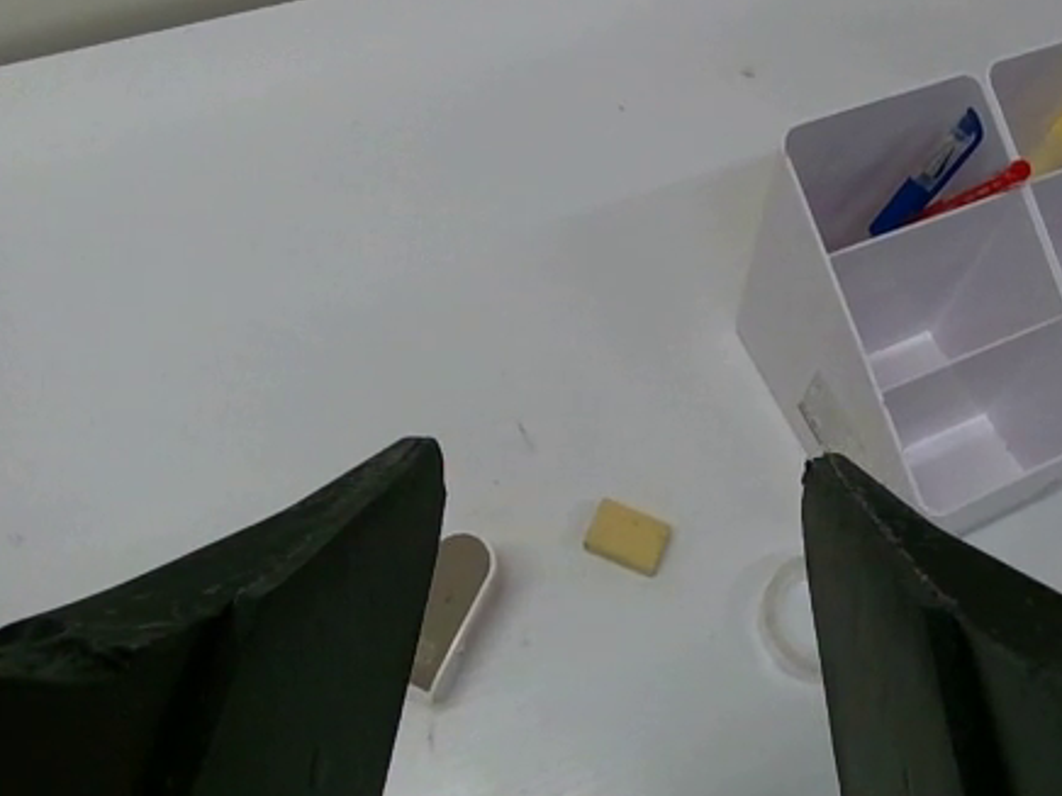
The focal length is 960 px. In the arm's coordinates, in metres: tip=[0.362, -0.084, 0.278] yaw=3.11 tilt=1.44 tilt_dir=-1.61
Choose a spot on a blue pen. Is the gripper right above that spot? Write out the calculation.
Blue pen: pixel (943, 157)
Going straight down, the gripper lands at: (584, 760)
Offset right in the image ≈ 0.131 m
Offset up in the image ≈ 0.209 m
Image right, in the arm's axes = (cos(yaw), sin(yaw)) = (cos(3.11), sin(3.11)) = (-1.000, 0.032)
Image up, in the arm's axes = (-sin(yaw), cos(yaw)) = (-0.032, -1.000)
Move = offset right × image right + offset up × image up = 0.131 × (-1.000, 0.032) + 0.209 × (-0.032, -1.000) = (-0.138, -0.205) m
Target = tip + move = (0.362, -0.084) + (-0.138, -0.205) = (0.224, -0.289) m
Length of the move = √((-0.138)² + (-0.205)²) = 0.247 m
Lined up (within 0.02 m)? 0.247 ≥ 0.02, so no
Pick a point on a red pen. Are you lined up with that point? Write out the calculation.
Red pen: pixel (1014, 174)
Going straight down, the gripper lands at: (584, 760)
Offset right in the image ≈ 0.159 m
Offset up in the image ≈ 0.201 m
Image right, in the arm's axes = (cos(yaw), sin(yaw)) = (cos(3.11), sin(3.11)) = (-1.000, 0.032)
Image up, in the arm's axes = (-sin(yaw), cos(yaw)) = (-0.032, -1.000)
Move = offset right × image right + offset up × image up = 0.159 × (-1.000, 0.032) + 0.201 × (-0.032, -1.000) = (-0.165, -0.196) m
Target = tip + move = (0.362, -0.084) + (-0.165, -0.196) = (0.197, -0.280) m
Length of the move = √((-0.165)² + (-0.196)²) = 0.256 m
Lined up (within 0.02 m)? 0.256 ≥ 0.02, so no
